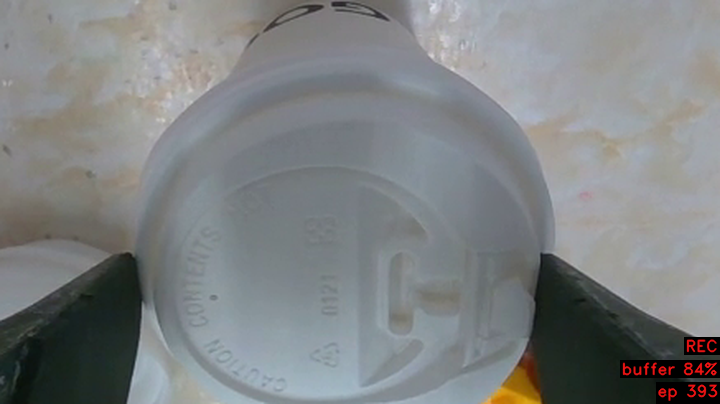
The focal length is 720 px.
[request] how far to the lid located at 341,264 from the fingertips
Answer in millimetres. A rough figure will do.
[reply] 16
